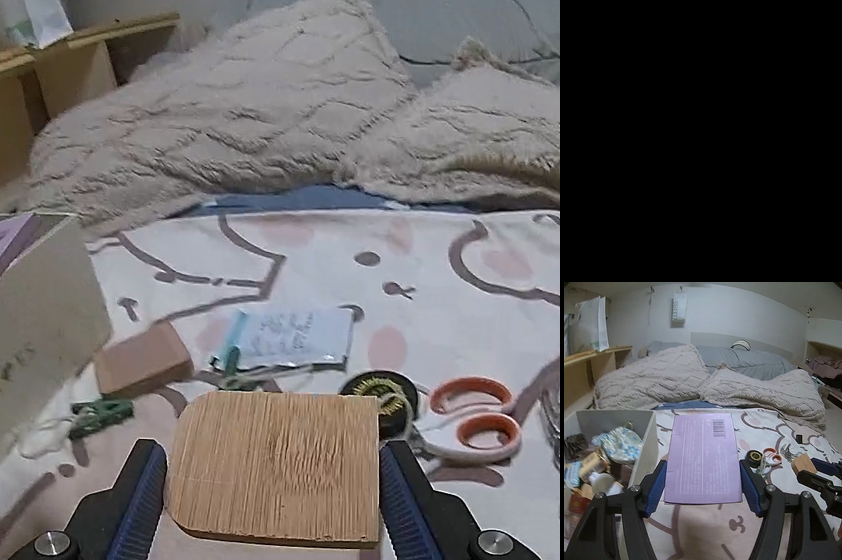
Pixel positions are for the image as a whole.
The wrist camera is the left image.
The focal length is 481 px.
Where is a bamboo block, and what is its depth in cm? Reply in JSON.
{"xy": [281, 467], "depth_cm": 11.5}
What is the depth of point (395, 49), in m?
0.70
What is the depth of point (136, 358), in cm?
36.4
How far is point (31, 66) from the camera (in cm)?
97.6
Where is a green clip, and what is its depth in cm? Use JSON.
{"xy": [103, 413], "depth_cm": 32.1}
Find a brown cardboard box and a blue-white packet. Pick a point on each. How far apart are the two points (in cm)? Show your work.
Brown cardboard box: at (146, 370), depth ≈ 34.9 cm
Blue-white packet: at (293, 339), depth ≈ 34.5 cm
Difference across the image ≈ 11.2 cm
Depth difference = 34.9 - 34.5 = 0.4 cm
Straight-line distance = √(difference across the image² + depth difference²) = √(11.2² + 0.4²) = 11.2 cm
